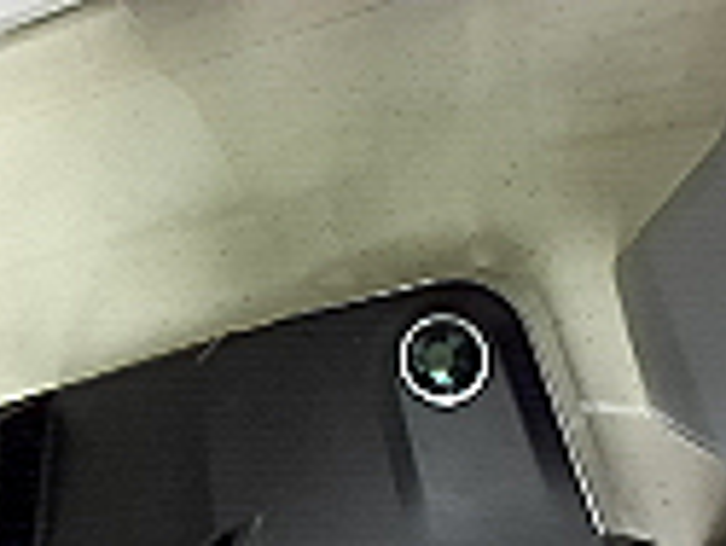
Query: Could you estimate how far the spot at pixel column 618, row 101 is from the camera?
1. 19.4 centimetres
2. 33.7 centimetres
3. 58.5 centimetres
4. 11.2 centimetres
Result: 3
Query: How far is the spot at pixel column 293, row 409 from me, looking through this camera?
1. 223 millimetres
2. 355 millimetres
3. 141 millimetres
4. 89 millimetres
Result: 2
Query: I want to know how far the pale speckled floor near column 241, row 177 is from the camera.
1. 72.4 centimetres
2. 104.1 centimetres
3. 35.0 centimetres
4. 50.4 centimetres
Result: 1
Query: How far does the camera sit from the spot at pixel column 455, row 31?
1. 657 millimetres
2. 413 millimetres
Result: 1
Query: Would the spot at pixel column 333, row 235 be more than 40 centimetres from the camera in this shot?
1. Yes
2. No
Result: 1
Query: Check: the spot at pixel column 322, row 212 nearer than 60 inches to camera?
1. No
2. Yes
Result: 2
